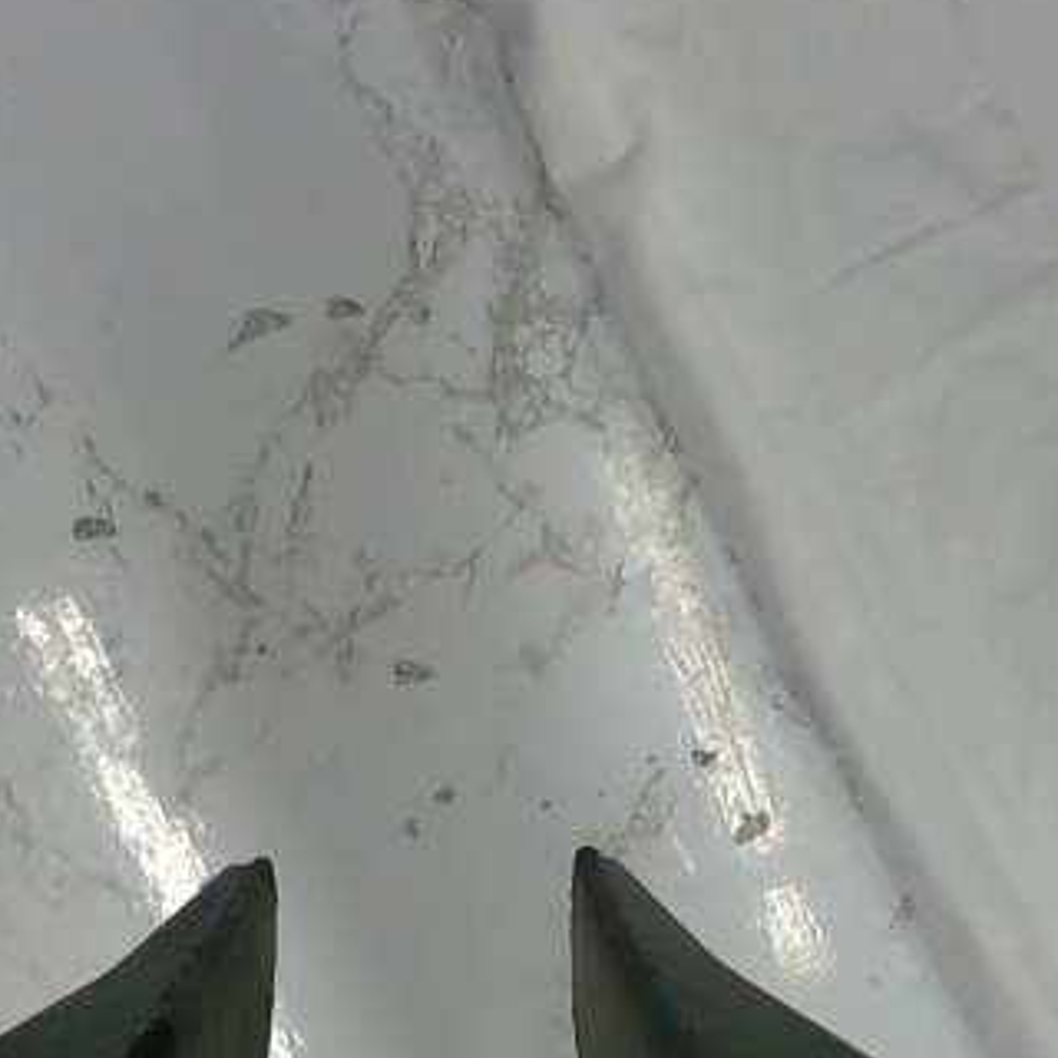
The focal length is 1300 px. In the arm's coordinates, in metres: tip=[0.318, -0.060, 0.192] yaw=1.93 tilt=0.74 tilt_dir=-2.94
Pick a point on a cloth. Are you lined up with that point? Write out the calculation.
Cloth: at (953, 213)
Going straight down, the gripper lands at: (322, 688)
Offset right in the picture ≈ 0.158 m
Offset up in the picture ≈ 0.118 m
Picture right, in the arm's axes = (cos(yaw), sin(yaw)) = (cos(1.93), sin(1.93)) = (-0.352, 0.936)
Picture up, in the arm's axes = (-sin(yaw), cos(yaw)) = (-0.936, -0.352)
Move = offset right * picture right + offset up * picture up = 0.158 * (-0.352, 0.936) + 0.118 * (-0.936, -0.352) = (-0.166, 0.106) m
Goal = tip + move = (0.318, -0.060) + (-0.166, 0.106) = (0.152, 0.046) m
Length of the move = sqrt((-0.166)^2 + 0.106^2) = 0.197 m
Lined up (within 0.02 m)? 0.197 >= 0.02, so no
